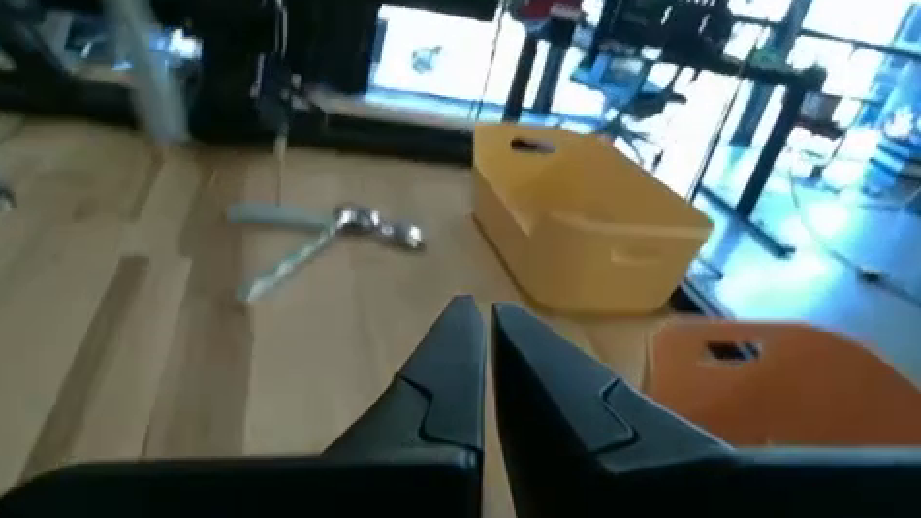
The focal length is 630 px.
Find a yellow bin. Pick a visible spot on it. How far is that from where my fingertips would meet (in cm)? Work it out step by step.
Where the fingertips would meet: pixel (501, 322), depth ≈ 10.9 cm
Yellow bin: pixel (598, 235), depth ≈ 41.8 cm
Ahead = object depth − fingertip depth = 41.8 − 10.9 = 30.9 cm
Right of the fingertips ≈ 9.4 cm
Down from the fingertips ≈ -0.5 cm
Distance = √(ahead² + right² + down²) = √(30.9² + 9.4² + (-0.5)²) = 32.3 cm
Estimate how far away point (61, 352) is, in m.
0.323
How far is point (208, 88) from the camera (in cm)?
59.4
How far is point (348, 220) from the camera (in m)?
0.506
